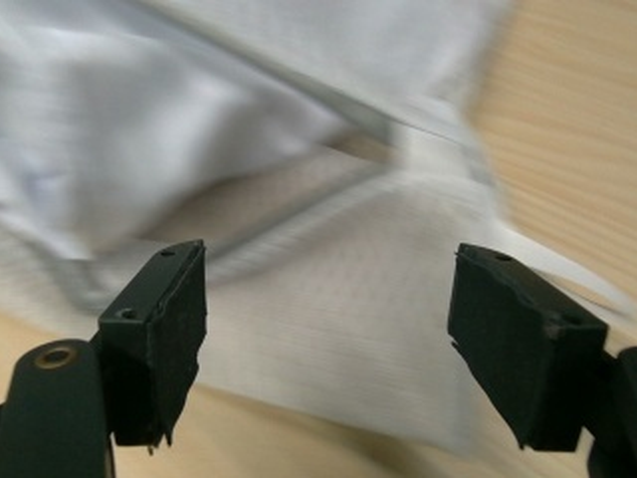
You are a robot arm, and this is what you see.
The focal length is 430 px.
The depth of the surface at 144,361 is 0.063 m.
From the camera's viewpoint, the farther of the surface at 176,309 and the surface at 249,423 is the surface at 249,423.
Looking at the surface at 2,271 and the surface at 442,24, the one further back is the surface at 442,24.
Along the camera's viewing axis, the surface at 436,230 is 0.179 m out.
